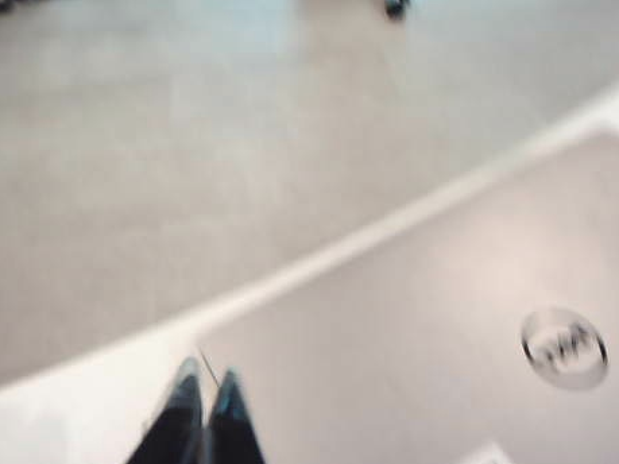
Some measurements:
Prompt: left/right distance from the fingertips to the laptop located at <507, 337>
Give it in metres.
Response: Right by 0.135 metres

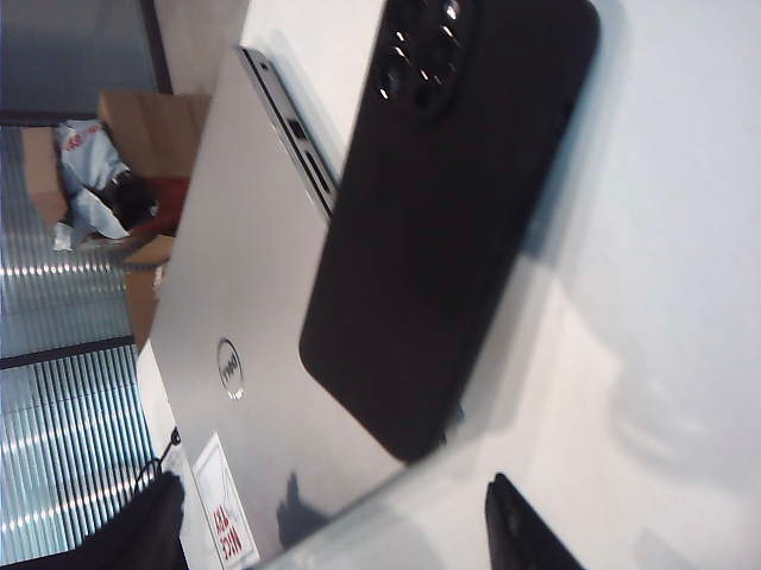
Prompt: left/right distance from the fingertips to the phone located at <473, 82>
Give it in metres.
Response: Right by 0.033 metres

